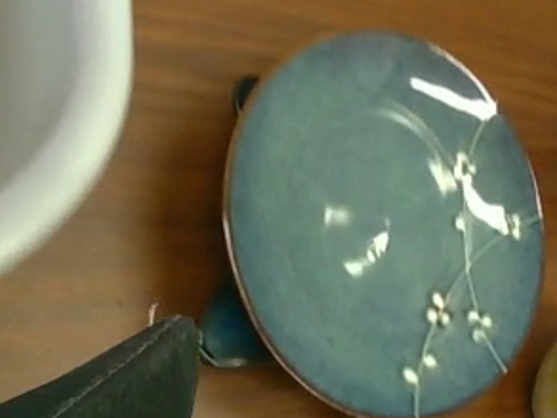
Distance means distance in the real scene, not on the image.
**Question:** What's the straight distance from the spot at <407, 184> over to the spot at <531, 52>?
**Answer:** 23.5 centimeters

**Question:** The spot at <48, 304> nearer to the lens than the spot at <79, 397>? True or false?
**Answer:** False

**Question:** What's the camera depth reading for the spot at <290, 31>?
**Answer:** 45.8 centimeters

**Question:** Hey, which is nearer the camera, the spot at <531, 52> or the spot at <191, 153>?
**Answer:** The spot at <191, 153>

